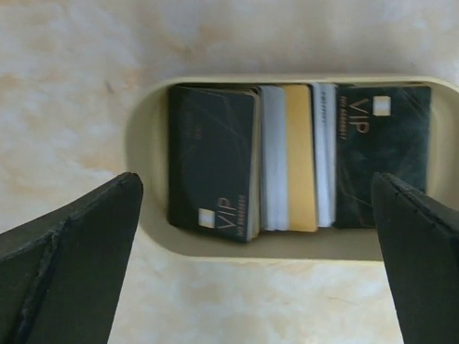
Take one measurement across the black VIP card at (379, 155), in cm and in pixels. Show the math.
Actual size ≈ 5.2 cm
Opposite edges: (336, 155), (428, 157)
Size in the image = √((428 - 336)² + (157 - 155)²) = 92 px
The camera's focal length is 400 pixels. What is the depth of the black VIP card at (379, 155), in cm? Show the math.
Distance = focal length · actual size / size in the image = 400 · 5.2 / 92 = 22.6 cm
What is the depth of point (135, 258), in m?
0.274
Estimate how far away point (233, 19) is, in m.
0.237
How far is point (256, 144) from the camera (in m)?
0.217
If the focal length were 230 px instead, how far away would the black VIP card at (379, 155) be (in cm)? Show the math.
Distance = focal length · actual size / size in the image = 230 · 5.2 / 92 = 13.0 cm
